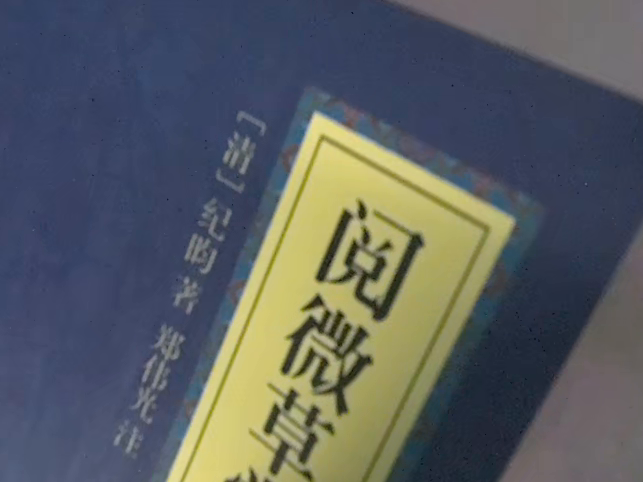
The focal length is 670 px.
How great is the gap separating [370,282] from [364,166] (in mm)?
16

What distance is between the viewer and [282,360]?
4.07 inches

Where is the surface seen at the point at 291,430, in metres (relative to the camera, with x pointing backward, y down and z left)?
(-0.103, 0.028, 0.005)

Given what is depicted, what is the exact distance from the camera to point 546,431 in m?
0.118

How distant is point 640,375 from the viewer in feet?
0.381

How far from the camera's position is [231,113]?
0.340 ft

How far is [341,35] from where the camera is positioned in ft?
0.330

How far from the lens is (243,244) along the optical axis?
0.104 meters

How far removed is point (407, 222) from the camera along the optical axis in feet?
0.327

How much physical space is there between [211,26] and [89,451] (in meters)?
0.068

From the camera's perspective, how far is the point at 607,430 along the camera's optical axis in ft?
0.383

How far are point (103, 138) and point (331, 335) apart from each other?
4.7 centimetres

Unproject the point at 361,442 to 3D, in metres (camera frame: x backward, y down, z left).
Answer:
(-0.101, 0.029, -0.006)

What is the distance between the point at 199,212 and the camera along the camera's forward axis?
10.5 cm

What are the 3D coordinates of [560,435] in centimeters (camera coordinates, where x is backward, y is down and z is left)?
(-11.7, 3.2, -4.1)

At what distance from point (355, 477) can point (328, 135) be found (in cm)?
4.8

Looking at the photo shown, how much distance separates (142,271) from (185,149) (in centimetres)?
2.0

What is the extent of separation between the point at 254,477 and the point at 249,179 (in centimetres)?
4.4
